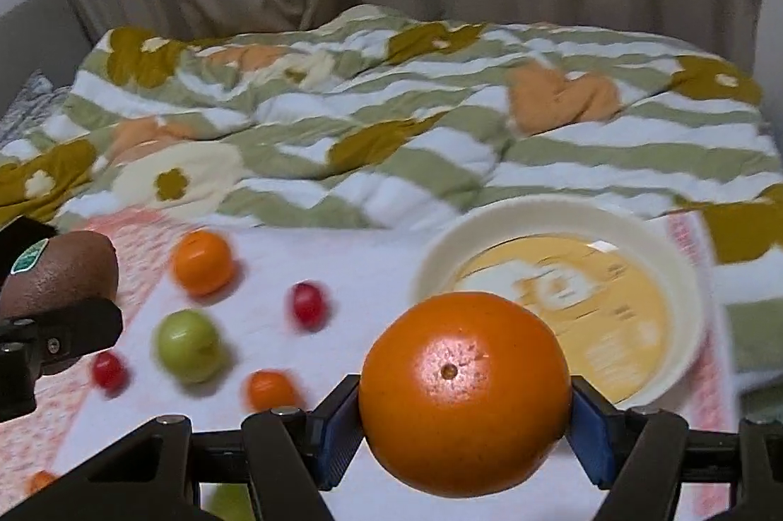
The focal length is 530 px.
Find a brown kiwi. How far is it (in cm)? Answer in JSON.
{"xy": [74, 267], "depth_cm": 15.2}
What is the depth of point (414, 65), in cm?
110.0
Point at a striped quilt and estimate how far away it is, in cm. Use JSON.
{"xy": [377, 118], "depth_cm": 95.5}
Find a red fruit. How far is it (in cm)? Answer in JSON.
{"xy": [306, 299], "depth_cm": 37.1}
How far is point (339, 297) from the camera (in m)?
0.40
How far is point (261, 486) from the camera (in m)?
0.07
